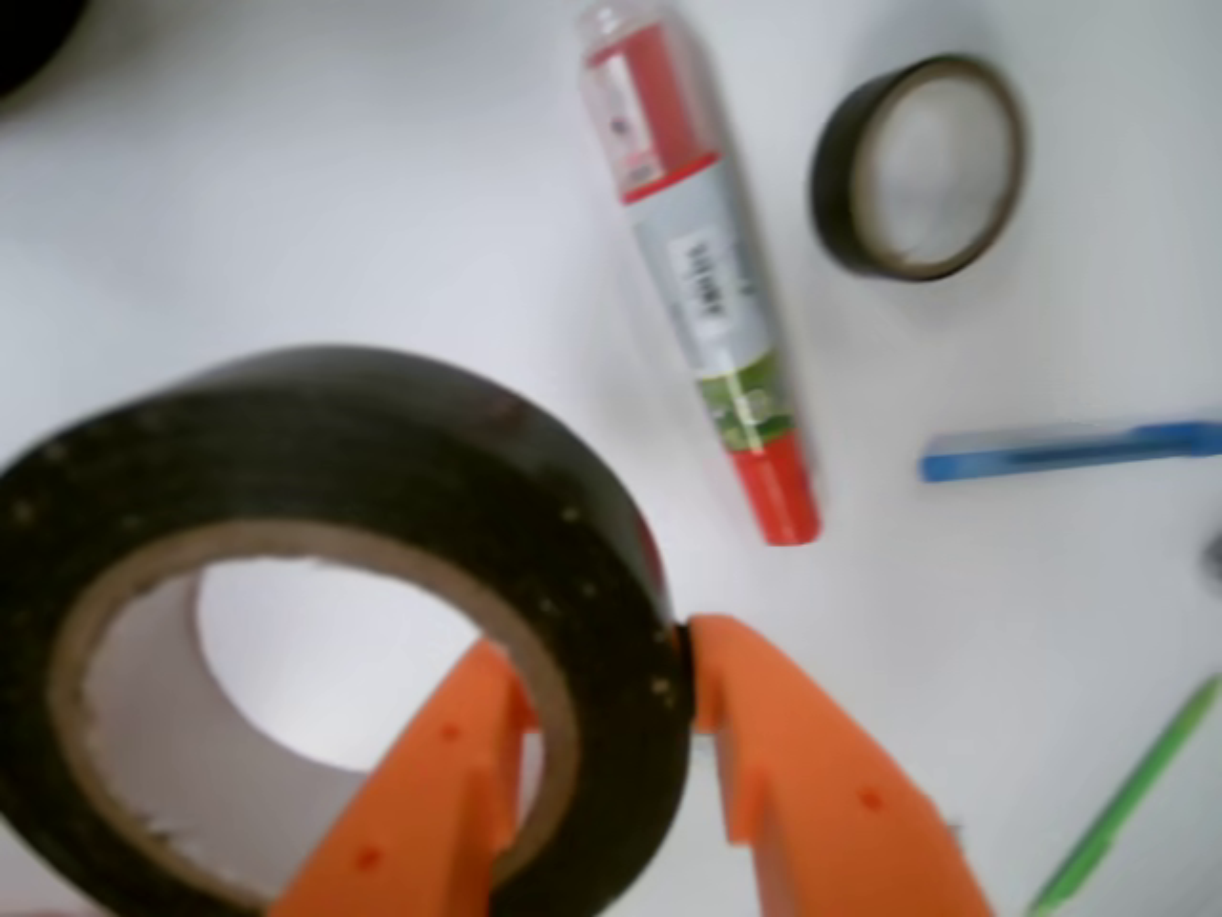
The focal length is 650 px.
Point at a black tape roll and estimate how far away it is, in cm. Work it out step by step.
Position in the image: (842, 190)
Edge pixels: (812, 168), (1024, 168)
Size in pixels = 1024 − 812 = 212 px
True size ≈ 5.1 cm
Depth = focal length × true size / size in pixels = 650 × 5.1 / 212 = 15.6 cm
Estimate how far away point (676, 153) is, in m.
0.131
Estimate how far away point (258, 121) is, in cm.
12.6
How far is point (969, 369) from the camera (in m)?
0.195
